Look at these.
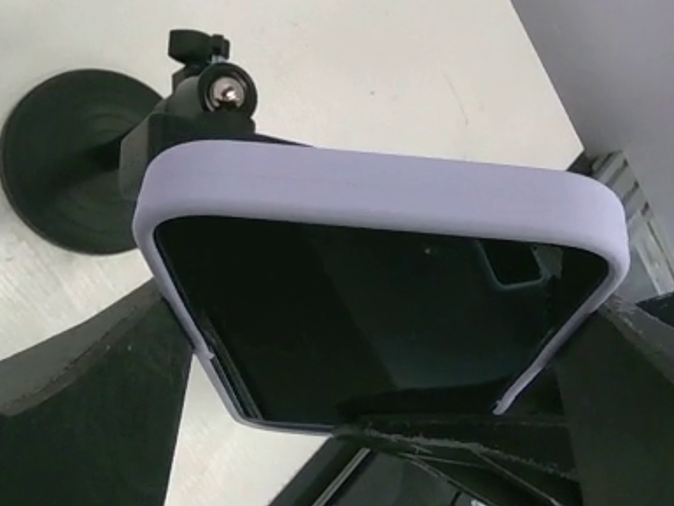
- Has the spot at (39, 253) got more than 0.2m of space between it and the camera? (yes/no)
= yes
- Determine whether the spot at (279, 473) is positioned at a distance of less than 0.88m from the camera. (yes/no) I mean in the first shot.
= yes
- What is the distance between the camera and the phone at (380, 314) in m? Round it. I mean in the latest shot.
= 0.13
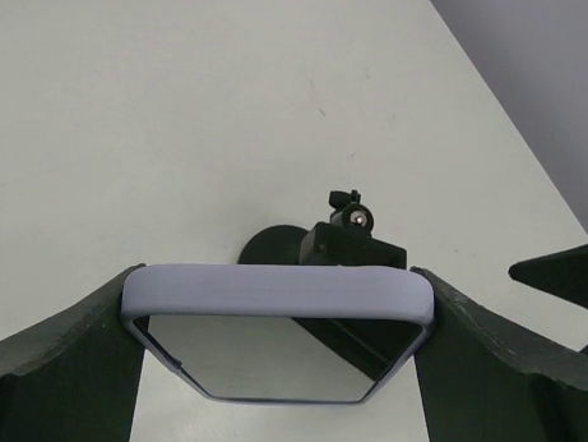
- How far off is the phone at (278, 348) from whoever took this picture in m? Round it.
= 0.14
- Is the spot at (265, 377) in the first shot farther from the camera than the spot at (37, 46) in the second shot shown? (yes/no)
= no
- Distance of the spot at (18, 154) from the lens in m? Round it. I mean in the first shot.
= 0.39
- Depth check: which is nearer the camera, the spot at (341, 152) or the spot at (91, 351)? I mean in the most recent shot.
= spot at (91, 351)
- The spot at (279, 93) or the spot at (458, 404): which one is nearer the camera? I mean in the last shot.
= spot at (458, 404)
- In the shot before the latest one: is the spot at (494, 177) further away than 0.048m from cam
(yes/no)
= yes
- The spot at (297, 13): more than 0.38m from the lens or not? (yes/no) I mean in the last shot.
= yes
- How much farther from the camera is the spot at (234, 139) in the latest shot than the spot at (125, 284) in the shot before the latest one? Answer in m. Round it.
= 0.15
